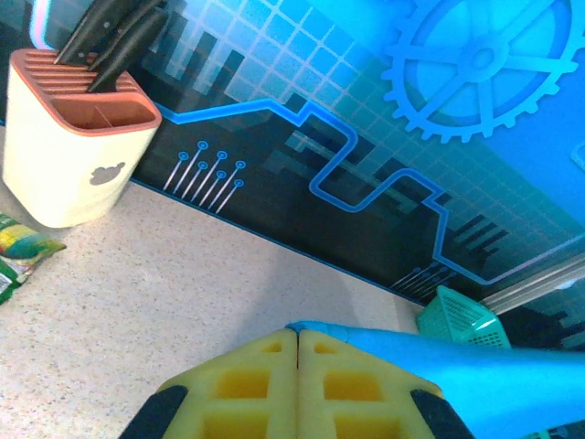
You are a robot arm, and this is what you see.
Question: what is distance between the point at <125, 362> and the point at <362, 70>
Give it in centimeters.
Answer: 51.7 centimeters

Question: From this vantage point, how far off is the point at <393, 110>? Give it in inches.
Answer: 22.3 inches

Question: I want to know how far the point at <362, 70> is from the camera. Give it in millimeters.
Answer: 520 millimeters

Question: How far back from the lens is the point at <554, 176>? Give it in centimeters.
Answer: 66.8 centimeters

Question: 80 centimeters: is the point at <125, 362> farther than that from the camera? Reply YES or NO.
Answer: NO

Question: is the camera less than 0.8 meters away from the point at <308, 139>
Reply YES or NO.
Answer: YES

